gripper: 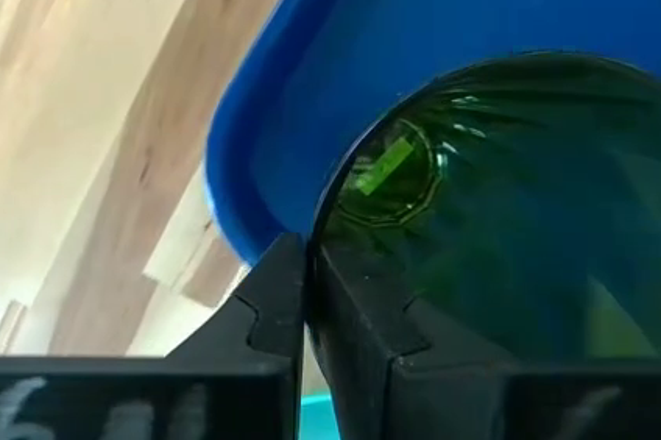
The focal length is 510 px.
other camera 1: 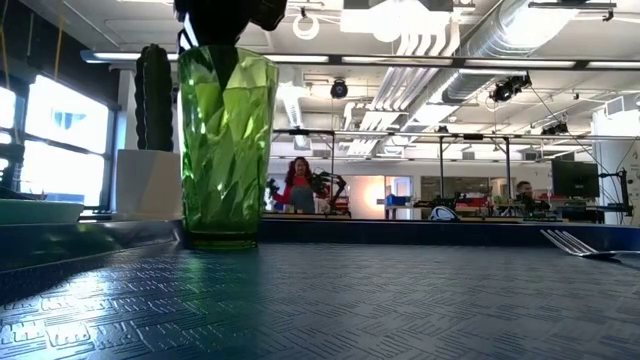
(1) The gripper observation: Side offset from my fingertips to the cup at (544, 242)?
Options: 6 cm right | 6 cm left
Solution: 6 cm right
